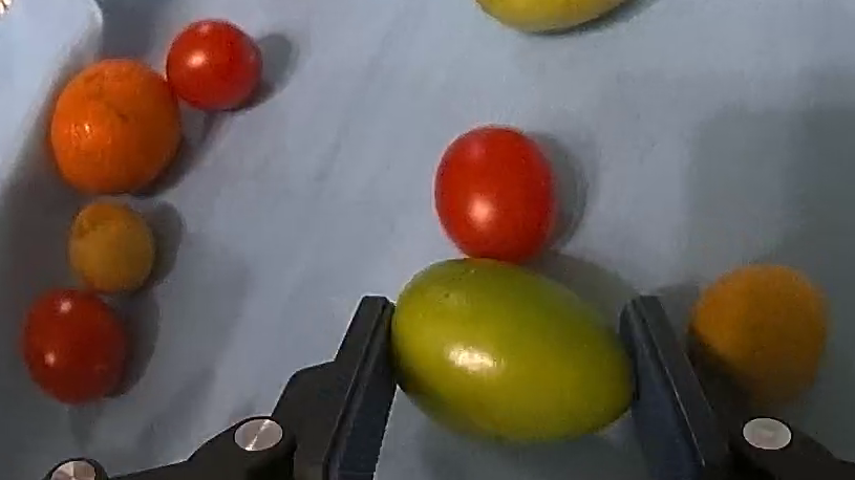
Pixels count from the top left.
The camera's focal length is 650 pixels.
**Question:** If the orange seen at (114,134) must leave the photo by the nearest side, which way does it travel, right or left?
**Answer:** Left

**Question:** If the camera were pointing due south, would the orange seen at (114,134) be west or east of the glossy green oval fruit seen at (499,352)?
**Answer:** East

**Question:** Of the orange seen at (114,134) and the glossy green oval fruit seen at (499,352), is the orange seen at (114,134) the one that isn't nearer the camera?
**Answer:** Yes

